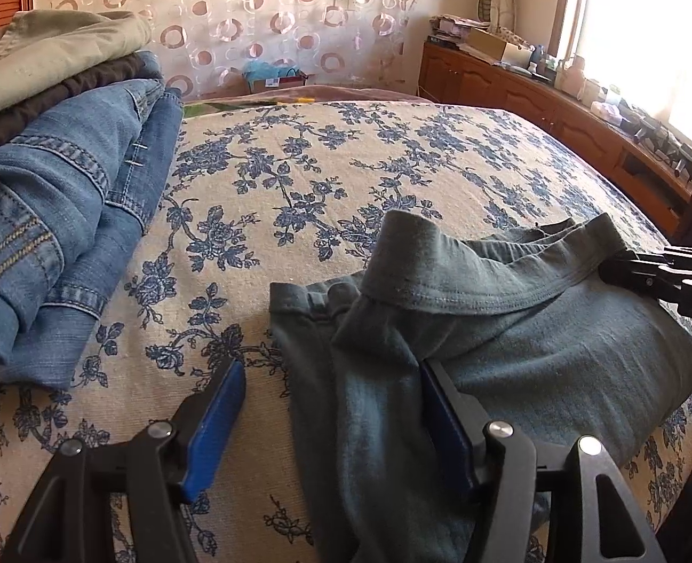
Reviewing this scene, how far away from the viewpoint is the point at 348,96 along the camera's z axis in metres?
1.176

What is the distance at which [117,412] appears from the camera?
0.102 m

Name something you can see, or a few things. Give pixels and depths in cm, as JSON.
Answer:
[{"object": "pants", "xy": [521, 331], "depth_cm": 13.7}, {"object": "cabinet", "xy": [548, 107], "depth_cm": 115.1}, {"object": "bed", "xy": [334, 165], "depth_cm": 24.1}]

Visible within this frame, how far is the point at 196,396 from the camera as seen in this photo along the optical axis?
0.089 meters

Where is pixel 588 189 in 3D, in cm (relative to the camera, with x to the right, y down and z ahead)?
(28.4, -10.6, 29.5)

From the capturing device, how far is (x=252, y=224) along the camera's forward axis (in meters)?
0.186

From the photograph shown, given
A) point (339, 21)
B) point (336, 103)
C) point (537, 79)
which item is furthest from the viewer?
point (339, 21)

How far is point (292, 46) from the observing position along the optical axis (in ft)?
5.172

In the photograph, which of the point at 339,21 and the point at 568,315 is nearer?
the point at 568,315

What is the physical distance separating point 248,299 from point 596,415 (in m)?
0.174

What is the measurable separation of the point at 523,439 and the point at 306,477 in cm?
7.2

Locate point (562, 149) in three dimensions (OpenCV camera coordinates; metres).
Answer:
(0.318, -0.189, 0.373)

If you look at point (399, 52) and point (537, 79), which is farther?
point (399, 52)

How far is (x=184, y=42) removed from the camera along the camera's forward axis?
1.312 m

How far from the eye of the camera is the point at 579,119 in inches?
40.21

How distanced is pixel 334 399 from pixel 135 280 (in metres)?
0.119

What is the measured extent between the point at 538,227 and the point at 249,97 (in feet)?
4.081

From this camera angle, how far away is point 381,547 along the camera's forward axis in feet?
0.258
